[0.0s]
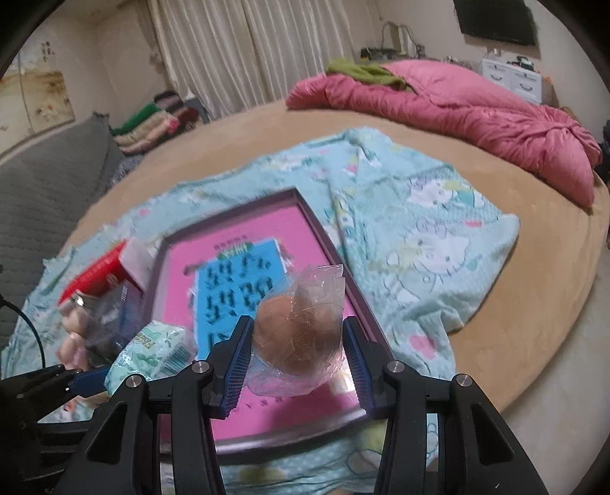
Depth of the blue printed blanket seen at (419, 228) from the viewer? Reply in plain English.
The camera sees the blue printed blanket seen at (419, 228) at a depth of 0.252 meters.

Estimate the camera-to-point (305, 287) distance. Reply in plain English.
The distance between the lens and point (305, 287) is 0.098 meters.

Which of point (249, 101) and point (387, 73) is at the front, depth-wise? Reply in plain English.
Between point (249, 101) and point (387, 73), the one closer to the camera is point (387, 73).

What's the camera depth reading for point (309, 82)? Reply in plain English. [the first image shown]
The estimated depth of point (309, 82) from the camera is 0.846 meters.

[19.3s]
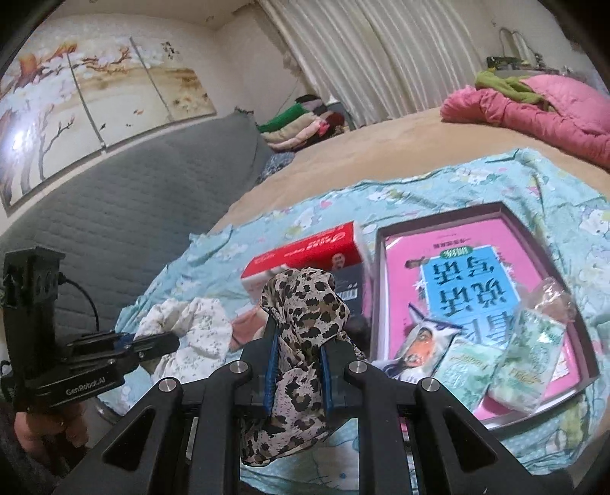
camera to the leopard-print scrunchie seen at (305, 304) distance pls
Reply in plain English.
The leopard-print scrunchie seen at (305, 304) is at a depth of 0.103 meters.

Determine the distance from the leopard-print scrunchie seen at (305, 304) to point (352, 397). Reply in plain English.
The segment joining the leopard-print scrunchie seen at (305, 304) and point (352, 397) has a length of 0.047 meters.

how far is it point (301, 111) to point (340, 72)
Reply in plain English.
A string stretched from point (301, 111) to point (340, 72) would measure 1.035 meters.

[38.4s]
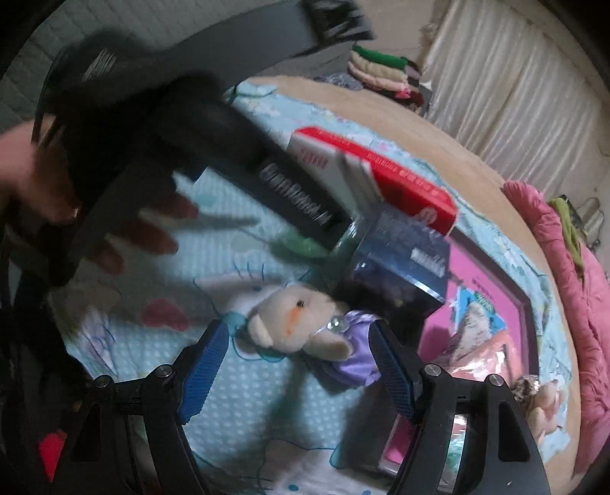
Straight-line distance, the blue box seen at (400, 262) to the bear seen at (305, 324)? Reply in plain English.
The Euclidean distance from the blue box seen at (400, 262) to the bear seen at (305, 324) measures 0.075 meters.

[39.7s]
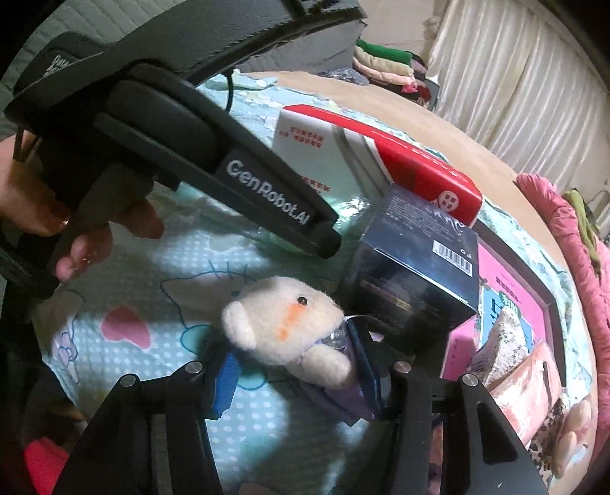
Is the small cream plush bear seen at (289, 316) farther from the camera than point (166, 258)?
no

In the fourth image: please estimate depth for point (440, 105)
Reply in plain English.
The camera is separated from point (440, 105) by 1.777 meters.

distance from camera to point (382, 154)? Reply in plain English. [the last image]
From the lens, point (382, 154) is about 0.131 meters away.

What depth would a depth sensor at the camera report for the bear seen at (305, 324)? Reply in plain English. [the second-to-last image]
In camera coordinates, the bear seen at (305, 324) has a depth of 0.136 meters.

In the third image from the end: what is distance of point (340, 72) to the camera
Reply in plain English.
The depth of point (340, 72) is 2.005 meters.

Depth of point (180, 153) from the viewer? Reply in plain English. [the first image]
Point (180, 153) appears at a camera distance of 0.912 meters.

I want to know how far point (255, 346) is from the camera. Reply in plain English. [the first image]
Point (255, 346) sits 0.104 meters from the camera.

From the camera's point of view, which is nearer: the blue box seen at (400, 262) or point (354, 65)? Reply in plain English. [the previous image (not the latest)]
The nearer to the camera, of the blue box seen at (400, 262) and point (354, 65), is the blue box seen at (400, 262).

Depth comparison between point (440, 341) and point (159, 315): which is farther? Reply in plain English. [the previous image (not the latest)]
Of the two, point (440, 341) and point (159, 315), the farther is point (440, 341).

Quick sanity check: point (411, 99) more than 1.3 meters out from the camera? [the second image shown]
yes

